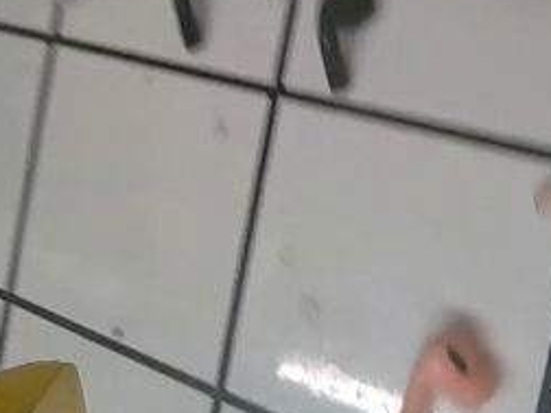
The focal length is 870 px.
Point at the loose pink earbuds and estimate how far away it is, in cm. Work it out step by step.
Location: (444, 372)
Opposite edges: (401, 405), (486, 352)
Span in the image = √((486 − 401)² + (405 − 352)²) = 100 px
Actual span ≈ 2.9 cm
Distance = focal length × actual span ÷ span in the image = 870 × 2.9 ÷ 100 = 25.2 cm
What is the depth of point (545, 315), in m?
0.23
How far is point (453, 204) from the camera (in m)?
0.24
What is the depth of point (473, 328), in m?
0.24
